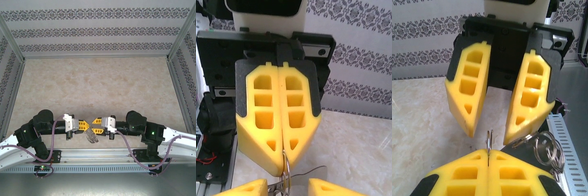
**How far are the gripper fingertips from the flat silver blade at (315, 173)?**
~39.2 cm

